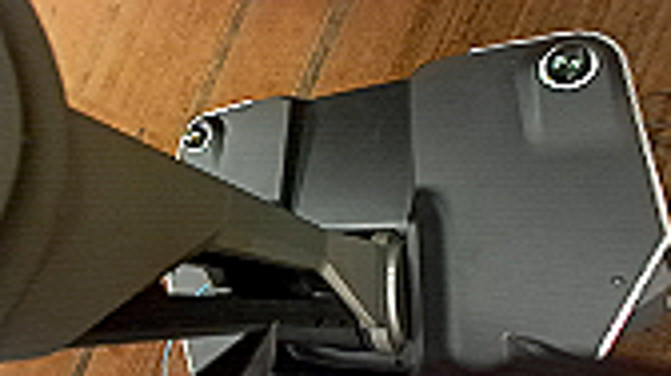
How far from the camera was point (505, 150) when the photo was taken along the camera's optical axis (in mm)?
405

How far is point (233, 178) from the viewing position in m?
0.559

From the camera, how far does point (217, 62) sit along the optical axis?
3.362 ft

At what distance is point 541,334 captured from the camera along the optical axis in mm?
340

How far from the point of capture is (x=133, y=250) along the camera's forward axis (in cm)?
13.6

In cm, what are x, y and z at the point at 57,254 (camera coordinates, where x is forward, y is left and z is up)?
(10.9, 8.4, -2.0)

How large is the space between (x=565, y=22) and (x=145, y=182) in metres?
0.782

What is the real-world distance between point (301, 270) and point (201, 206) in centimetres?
11.1

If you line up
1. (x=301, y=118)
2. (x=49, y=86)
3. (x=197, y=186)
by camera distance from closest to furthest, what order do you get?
1. (x=49, y=86)
2. (x=197, y=186)
3. (x=301, y=118)

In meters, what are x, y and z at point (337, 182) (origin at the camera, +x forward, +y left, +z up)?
(0.513, -0.004, 0.008)

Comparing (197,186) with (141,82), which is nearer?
(197,186)

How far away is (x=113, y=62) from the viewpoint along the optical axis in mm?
1205

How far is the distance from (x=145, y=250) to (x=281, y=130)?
424mm

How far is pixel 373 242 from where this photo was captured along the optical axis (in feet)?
1.090

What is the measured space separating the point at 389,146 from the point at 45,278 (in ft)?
1.418

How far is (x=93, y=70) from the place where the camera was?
1.235 meters

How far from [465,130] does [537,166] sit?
0.286 ft

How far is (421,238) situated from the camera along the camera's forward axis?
39.5 cm

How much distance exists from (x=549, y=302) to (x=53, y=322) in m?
0.381

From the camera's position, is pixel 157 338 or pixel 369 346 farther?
pixel 369 346

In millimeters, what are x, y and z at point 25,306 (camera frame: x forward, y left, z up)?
(106, 91, -35)

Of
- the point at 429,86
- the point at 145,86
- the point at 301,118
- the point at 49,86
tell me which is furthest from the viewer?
the point at 145,86
